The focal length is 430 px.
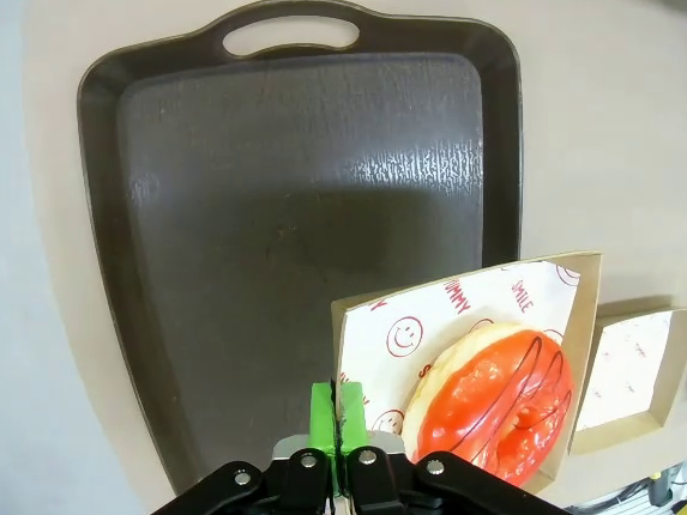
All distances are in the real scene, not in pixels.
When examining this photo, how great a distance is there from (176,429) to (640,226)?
17.67 inches

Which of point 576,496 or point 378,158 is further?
point 576,496

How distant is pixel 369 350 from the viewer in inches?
6.03

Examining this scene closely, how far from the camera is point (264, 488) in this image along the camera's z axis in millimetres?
91

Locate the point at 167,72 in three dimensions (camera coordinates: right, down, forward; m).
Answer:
(-0.120, -0.127, 0.262)

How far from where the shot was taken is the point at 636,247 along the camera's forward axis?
1.086ft

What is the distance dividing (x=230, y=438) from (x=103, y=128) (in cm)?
27.1

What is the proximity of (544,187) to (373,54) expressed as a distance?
16.3 cm

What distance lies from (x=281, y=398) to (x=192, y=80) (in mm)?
250

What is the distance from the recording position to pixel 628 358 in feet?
1.144

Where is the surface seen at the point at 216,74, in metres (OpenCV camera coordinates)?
(-0.086, -0.124, 0.268)

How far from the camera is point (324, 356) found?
331 mm

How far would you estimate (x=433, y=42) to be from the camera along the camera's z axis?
0.267 metres

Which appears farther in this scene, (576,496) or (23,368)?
(576,496)

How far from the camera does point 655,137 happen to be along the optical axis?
30.5cm

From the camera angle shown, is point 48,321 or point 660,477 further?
point 660,477

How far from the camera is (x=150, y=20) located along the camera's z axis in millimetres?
254
